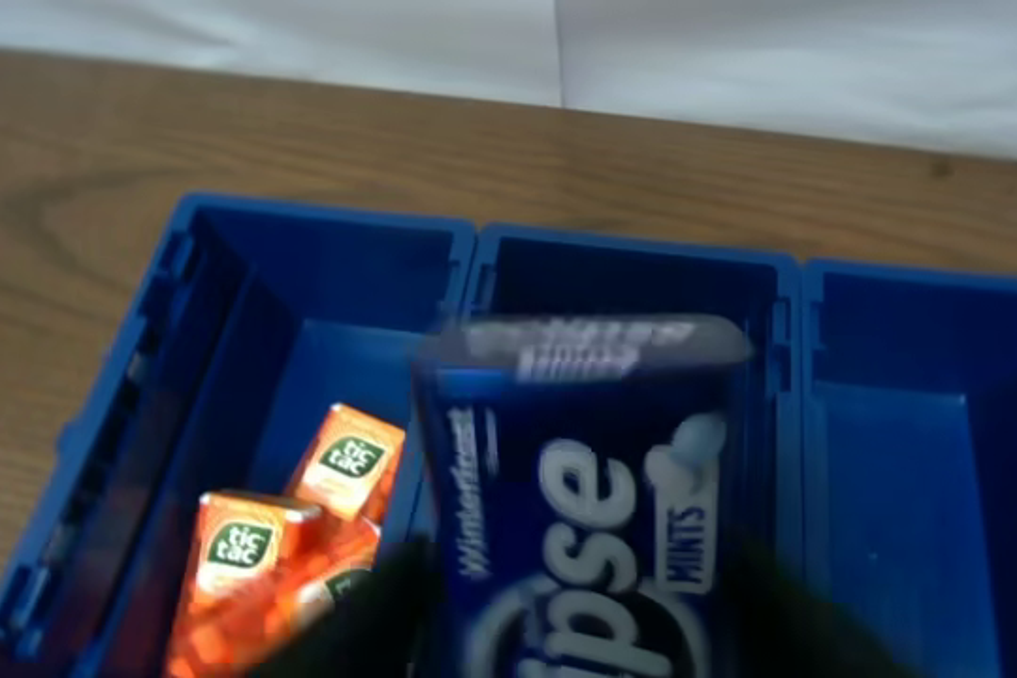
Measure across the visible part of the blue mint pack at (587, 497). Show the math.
Real size ≈ 3.6 cm
Edge pixels: (435, 497), (718, 497)
Apparent size = 718 − 435 = 283 px
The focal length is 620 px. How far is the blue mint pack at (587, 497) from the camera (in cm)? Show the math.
Depth = focal length × real size ÷ apparent size = 620 × 3.6 ÷ 283 = 7.9 cm
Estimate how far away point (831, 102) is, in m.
0.289
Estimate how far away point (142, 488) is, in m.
0.181
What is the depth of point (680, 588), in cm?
8.2
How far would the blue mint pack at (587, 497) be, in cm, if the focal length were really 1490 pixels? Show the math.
Depth = focal length × real size ÷ apparent size = 1490 × 3.6 ÷ 283 = 19.0 cm
